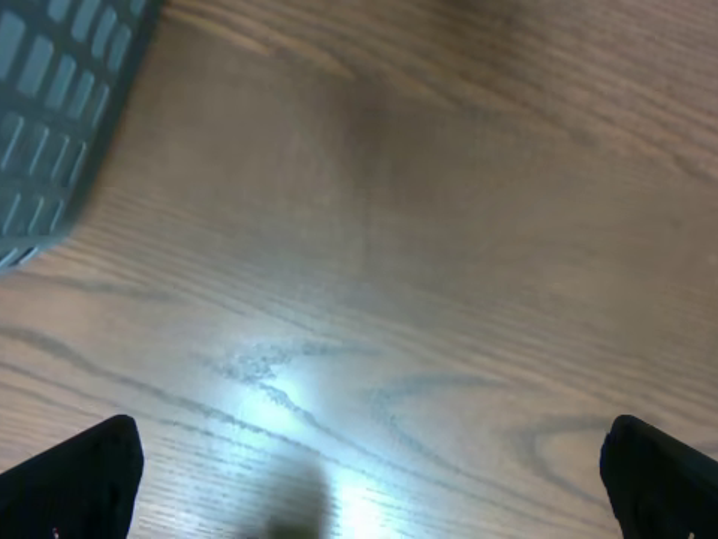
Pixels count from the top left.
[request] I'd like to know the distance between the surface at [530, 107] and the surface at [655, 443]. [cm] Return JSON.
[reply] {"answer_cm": 31.6}
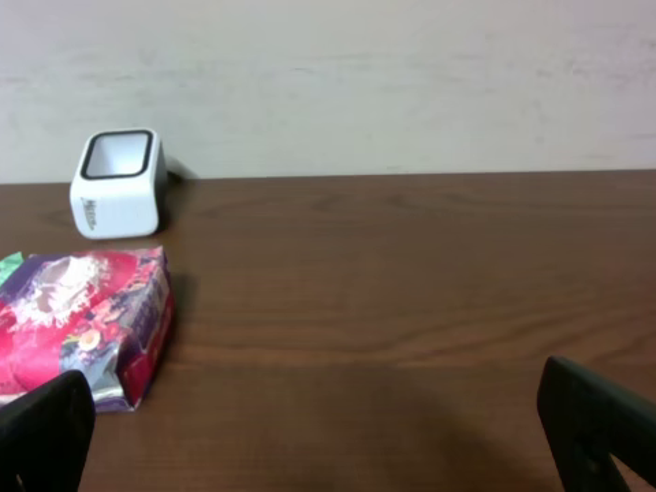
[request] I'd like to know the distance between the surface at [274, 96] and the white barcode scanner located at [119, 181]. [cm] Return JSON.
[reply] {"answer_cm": 21.6}
